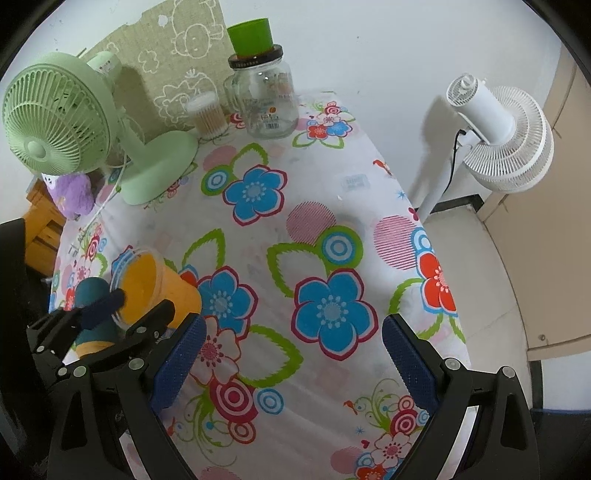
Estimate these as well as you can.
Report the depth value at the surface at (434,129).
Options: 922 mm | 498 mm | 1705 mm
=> 498 mm
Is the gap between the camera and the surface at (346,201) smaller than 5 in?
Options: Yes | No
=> No
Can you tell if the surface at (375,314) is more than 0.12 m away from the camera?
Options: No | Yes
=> Yes
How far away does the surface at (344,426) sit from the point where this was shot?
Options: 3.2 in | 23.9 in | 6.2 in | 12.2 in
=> 6.2 in
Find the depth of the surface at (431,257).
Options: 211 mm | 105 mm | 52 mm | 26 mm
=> 211 mm
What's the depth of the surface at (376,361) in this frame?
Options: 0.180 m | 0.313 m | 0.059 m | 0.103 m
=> 0.180 m
